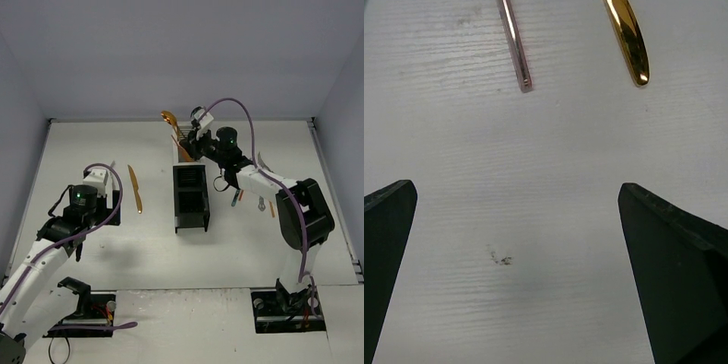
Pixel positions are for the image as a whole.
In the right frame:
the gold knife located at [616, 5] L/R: right
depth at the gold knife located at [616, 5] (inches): 11
